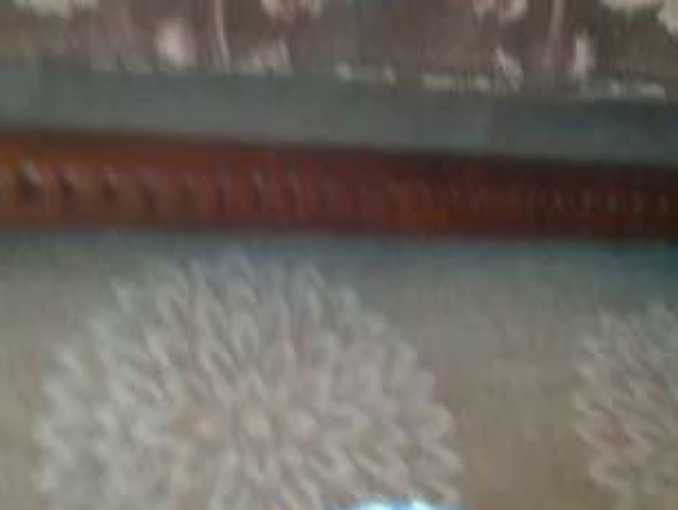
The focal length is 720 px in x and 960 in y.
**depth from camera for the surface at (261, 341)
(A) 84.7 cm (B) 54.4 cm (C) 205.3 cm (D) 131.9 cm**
(A)

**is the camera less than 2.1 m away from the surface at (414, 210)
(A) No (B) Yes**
(B)

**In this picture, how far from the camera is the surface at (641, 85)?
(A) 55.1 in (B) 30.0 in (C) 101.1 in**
(B)

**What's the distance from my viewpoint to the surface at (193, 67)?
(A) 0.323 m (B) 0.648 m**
(B)

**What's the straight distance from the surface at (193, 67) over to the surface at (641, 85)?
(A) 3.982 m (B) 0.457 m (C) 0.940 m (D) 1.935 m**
(B)

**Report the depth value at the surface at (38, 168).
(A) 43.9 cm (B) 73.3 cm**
(B)

